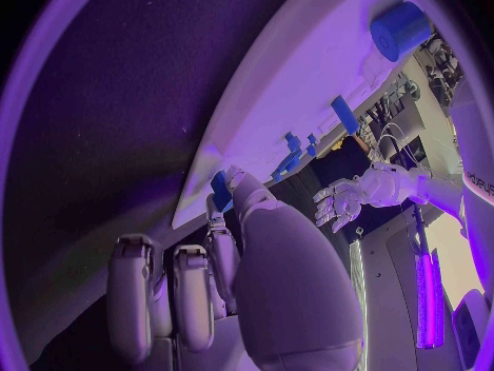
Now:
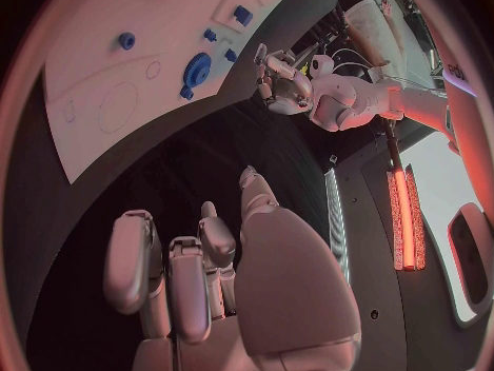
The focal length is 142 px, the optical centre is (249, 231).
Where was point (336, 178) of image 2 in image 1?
[361, 251]
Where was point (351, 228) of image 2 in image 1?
[373, 303]
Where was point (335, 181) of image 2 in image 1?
[360, 254]
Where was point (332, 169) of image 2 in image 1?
[357, 240]
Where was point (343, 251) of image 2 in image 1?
[364, 326]
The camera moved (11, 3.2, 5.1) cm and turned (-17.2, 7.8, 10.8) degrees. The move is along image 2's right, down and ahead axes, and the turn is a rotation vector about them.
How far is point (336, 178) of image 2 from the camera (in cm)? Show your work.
Match in image 1: (361, 251)
Lens distortion: too large to triangulate
Estimated depth: about 214.0 cm
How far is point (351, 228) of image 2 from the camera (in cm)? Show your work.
Match in image 1: (373, 303)
Lens distortion: too large to triangulate
Estimated depth: about 144.2 cm
